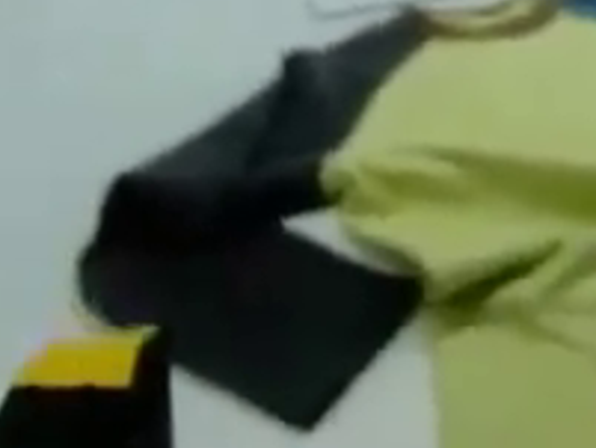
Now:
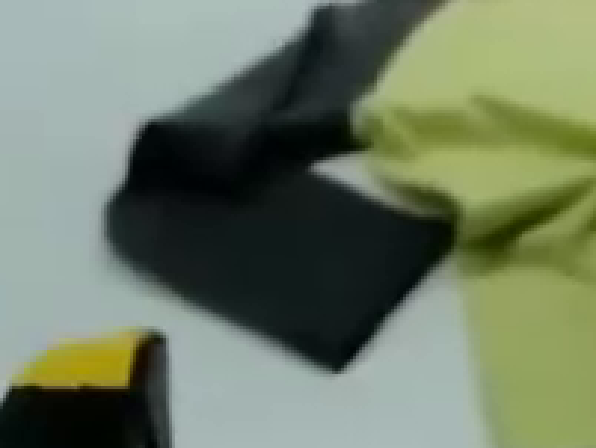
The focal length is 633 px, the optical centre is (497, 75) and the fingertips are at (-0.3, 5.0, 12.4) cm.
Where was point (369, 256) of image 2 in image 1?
[338, 315]
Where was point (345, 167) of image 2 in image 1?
[316, 223]
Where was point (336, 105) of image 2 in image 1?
[307, 159]
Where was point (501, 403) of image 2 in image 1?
out of view
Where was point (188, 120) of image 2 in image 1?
[158, 174]
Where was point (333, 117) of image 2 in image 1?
[304, 171]
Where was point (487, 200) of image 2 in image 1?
[457, 258]
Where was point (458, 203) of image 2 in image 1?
[427, 261]
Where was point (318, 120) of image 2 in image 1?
[289, 174]
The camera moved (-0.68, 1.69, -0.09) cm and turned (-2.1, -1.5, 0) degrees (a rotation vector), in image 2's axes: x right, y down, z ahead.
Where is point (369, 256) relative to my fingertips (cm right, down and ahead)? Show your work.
Match in image 1: (338, 315)
Lens distortion: too large to triangulate
Depth ≈ 25.7 cm
Right of the camera ≈ -5.5 cm
Down from the camera ≈ 7.7 cm
From the fingertips = (right, down, depth) - fingertips = (-5.5, 7.7, 25.7) - (-0.3, 5.0, 12.4) = (-5.2, 2.7, 13.3) cm
Between the fingers? no
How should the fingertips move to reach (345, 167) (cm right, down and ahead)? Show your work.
Match in image 1: (316, 223)
Lens distortion: too large to triangulate
Depth ≈ 30.8 cm
Right of the camera ≈ -7.6 cm
Down from the camera ≈ 4.6 cm
From the fingertips = (right, down, depth) - fingertips = (-7.6, 4.6, 30.8) - (-0.3, 5.0, 12.4) = (-7.3, -0.4, 18.4) cm
Between the fingers? no
